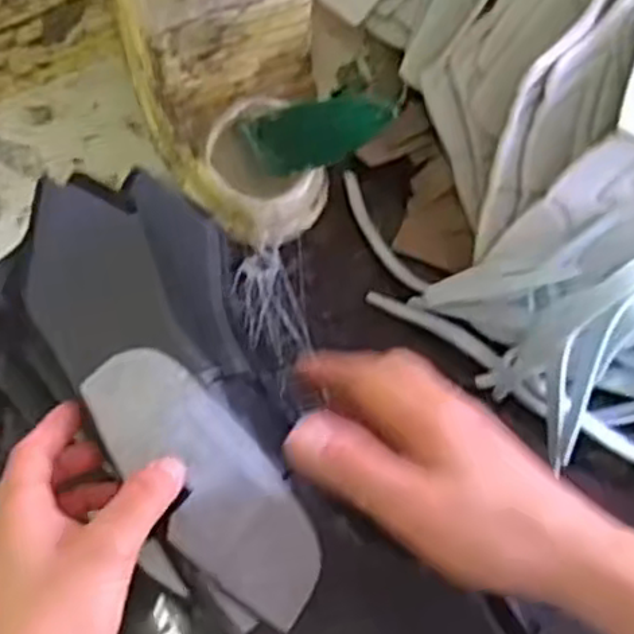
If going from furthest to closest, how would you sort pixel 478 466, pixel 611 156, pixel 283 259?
pixel 283 259 > pixel 611 156 > pixel 478 466

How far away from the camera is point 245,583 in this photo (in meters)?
0.39

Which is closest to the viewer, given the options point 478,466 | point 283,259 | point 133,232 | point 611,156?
point 478,466

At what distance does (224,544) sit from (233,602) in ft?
0.11

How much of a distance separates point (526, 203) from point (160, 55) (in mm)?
228

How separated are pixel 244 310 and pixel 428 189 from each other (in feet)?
0.47

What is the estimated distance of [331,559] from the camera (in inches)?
15.08

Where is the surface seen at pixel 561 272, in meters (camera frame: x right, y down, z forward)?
(0.142, -0.026, 0.519)

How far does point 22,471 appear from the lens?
37.6 centimetres

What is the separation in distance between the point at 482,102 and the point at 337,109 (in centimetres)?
9.6

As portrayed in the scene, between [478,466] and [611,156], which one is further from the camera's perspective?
[611,156]

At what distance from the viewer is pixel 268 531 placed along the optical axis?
380 millimetres

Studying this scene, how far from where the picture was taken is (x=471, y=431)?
374 mm

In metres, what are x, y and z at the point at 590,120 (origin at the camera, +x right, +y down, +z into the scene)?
(0.158, -0.114, 0.523)

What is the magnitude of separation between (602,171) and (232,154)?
0.22 m

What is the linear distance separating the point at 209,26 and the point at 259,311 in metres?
0.17

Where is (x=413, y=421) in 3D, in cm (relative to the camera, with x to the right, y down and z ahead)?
(4.1, 4.5, 37.4)

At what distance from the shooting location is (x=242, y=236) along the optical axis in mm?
532

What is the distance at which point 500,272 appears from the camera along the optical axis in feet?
1.70

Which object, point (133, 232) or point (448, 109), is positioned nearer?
point (133, 232)

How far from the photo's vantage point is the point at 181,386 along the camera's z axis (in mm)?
390

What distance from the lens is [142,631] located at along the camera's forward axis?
1.551ft

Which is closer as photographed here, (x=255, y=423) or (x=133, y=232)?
(x=255, y=423)
